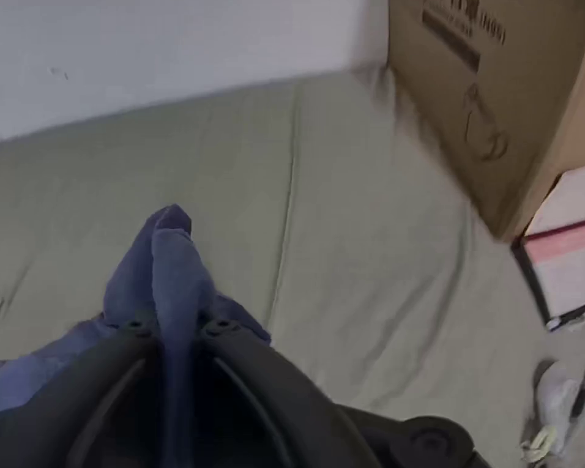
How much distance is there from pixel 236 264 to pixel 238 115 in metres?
0.412

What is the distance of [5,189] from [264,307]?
2.486ft

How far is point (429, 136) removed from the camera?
732 millimetres

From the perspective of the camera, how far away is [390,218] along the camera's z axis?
61.3cm

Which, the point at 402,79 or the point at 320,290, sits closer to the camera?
the point at 320,290

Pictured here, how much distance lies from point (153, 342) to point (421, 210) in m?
0.601

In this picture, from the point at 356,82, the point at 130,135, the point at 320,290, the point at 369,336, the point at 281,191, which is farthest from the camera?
the point at 356,82

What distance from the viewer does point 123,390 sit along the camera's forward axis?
69 mm

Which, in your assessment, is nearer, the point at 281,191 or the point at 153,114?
the point at 281,191

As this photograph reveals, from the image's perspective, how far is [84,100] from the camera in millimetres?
818

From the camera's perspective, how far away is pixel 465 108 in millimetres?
605

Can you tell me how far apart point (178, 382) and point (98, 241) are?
2.002ft

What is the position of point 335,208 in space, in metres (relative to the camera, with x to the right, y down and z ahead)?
(0.078, -0.044, 0.632)

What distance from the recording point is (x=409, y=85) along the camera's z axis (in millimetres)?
819

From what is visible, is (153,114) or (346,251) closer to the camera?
(346,251)

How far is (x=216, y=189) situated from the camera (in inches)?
26.36

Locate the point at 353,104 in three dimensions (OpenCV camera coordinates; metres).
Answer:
(0.161, -0.298, 0.805)

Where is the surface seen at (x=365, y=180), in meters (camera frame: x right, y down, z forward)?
(0.143, -0.097, 0.666)

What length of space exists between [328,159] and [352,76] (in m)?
0.336

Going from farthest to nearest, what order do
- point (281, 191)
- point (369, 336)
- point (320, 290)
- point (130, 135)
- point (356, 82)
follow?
point (356, 82) → point (130, 135) → point (281, 191) → point (320, 290) → point (369, 336)

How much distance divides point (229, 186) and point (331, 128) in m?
0.269

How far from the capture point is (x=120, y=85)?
81.4 cm

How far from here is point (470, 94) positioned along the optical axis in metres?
0.575
